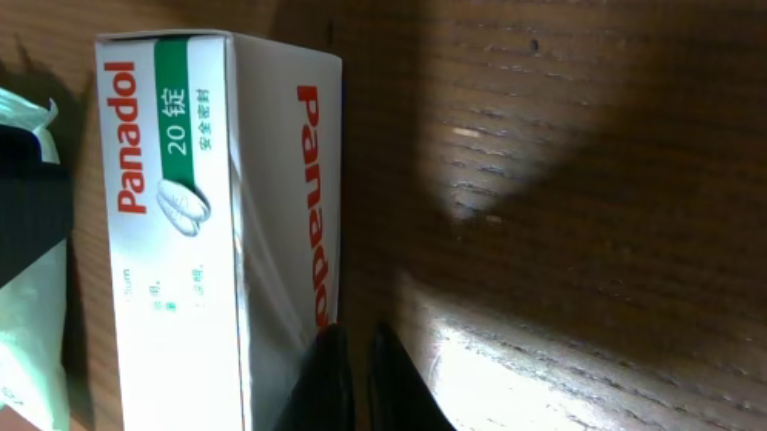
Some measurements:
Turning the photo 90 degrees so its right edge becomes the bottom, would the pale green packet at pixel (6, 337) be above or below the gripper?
above
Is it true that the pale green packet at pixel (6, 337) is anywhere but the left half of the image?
no
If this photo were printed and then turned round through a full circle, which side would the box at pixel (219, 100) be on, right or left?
left
